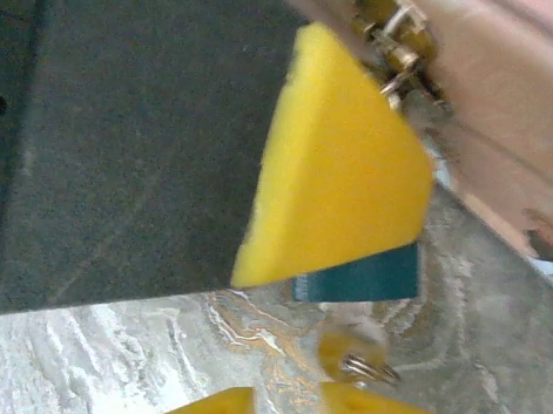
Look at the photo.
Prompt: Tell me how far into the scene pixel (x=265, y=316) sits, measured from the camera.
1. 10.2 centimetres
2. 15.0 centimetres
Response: 2.

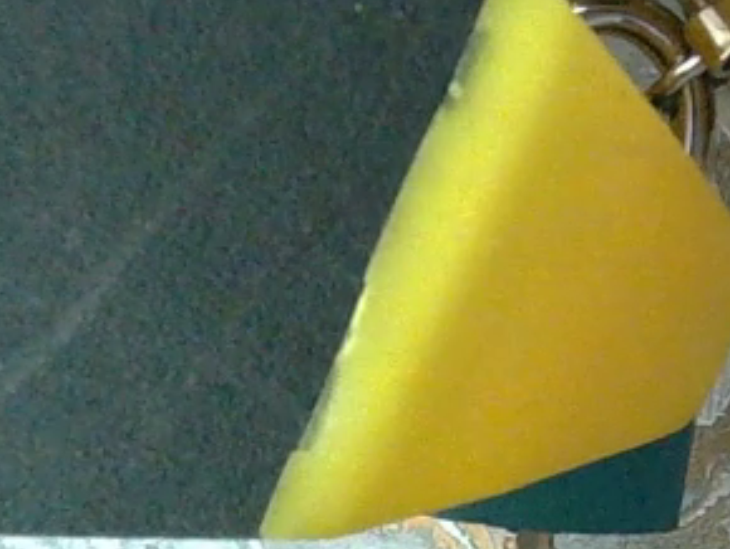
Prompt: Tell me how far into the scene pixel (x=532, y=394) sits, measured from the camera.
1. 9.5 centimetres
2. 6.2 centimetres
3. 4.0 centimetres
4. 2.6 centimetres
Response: 2.

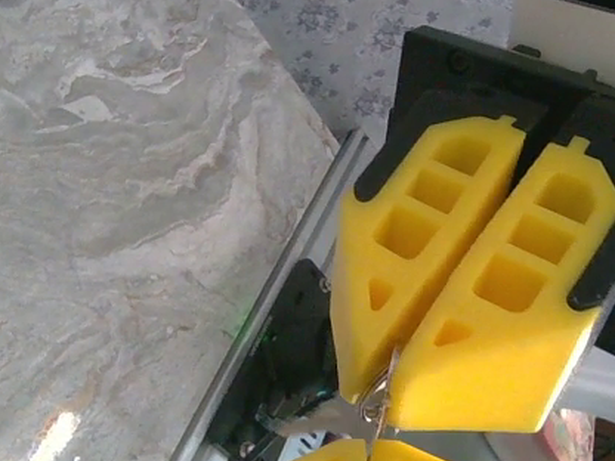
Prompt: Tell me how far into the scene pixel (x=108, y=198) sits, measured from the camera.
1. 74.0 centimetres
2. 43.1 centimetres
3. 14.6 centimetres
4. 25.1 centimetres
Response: 2.

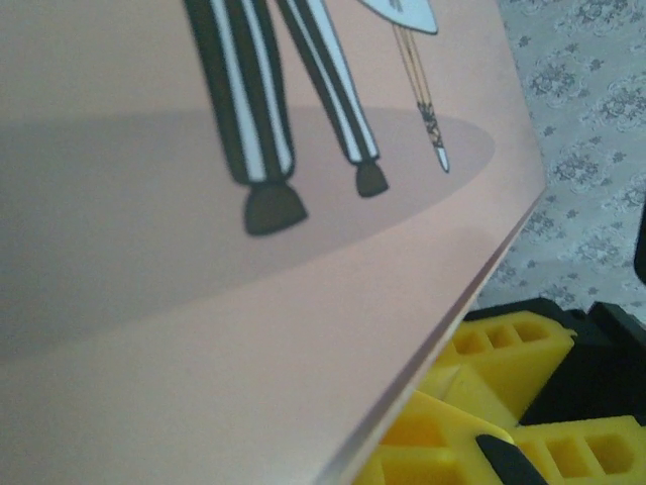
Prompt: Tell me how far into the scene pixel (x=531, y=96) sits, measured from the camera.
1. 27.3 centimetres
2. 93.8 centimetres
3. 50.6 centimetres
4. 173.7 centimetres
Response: 3.

